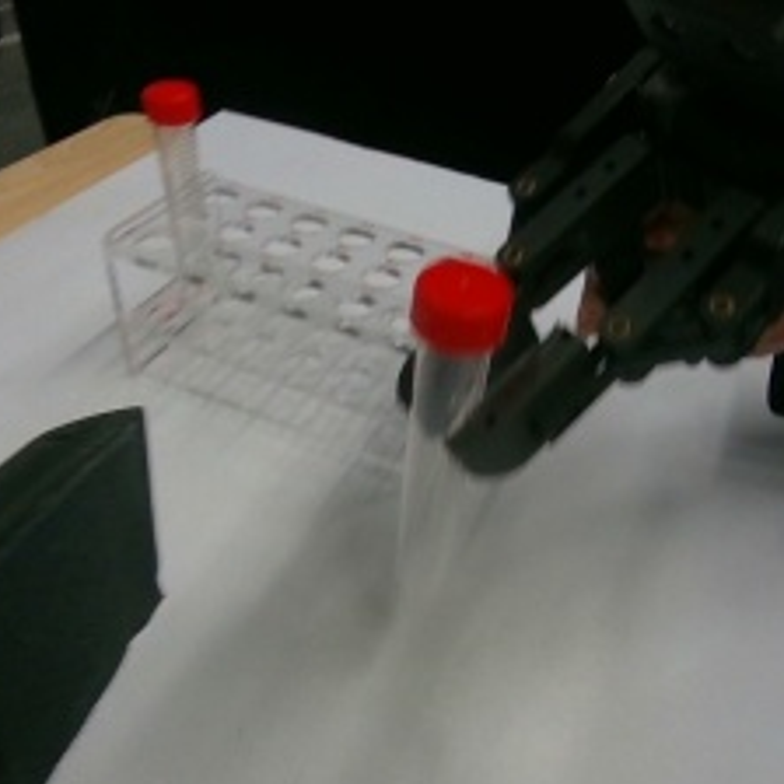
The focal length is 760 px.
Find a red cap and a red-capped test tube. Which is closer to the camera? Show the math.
Red cap: pixel (463, 288), depth ≈ 15.9 cm
Red-capped test tube: pixel (169, 96), depth ≈ 30.1 cm
Comparison: 15.9 < 30.1
Answer: red cap
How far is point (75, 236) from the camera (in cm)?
45.3
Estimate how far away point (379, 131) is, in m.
1.164
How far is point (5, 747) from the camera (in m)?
0.071
